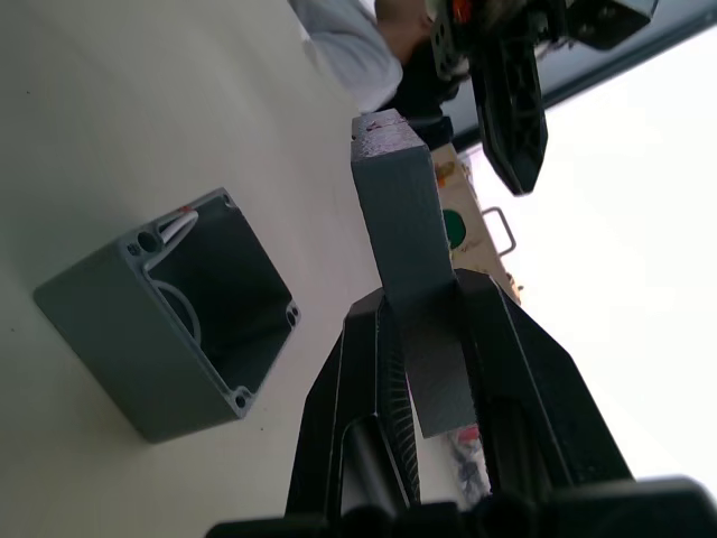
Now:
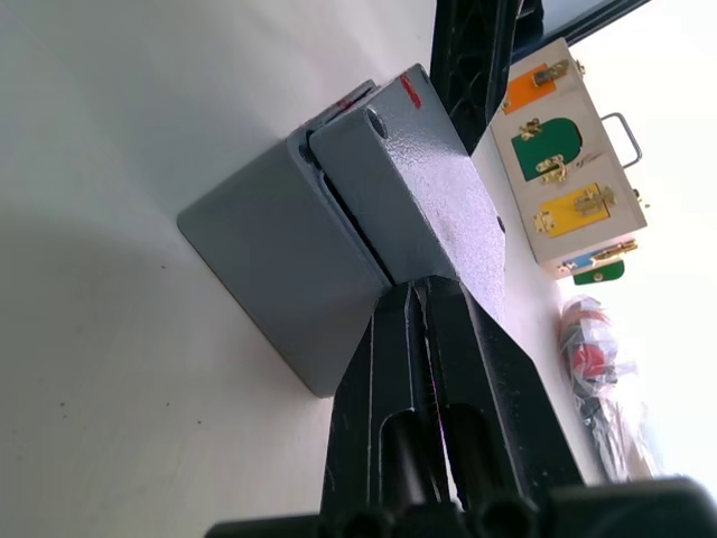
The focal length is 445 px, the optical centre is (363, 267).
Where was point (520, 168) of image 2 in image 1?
hidden
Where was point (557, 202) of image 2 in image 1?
hidden
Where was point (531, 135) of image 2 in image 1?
hidden
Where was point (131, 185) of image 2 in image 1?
out of view
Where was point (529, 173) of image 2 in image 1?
hidden
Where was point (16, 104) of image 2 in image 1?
out of view
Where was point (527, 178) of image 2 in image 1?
hidden
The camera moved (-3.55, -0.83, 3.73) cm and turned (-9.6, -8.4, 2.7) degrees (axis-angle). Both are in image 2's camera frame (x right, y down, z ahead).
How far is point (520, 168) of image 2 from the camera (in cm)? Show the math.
Same point in image 1: hidden, so can't triangulate
Estimated depth ~ 52.6 cm
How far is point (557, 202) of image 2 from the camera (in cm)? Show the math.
Same point in image 1: hidden, so can't triangulate
Estimated depth ~ 49.6 cm
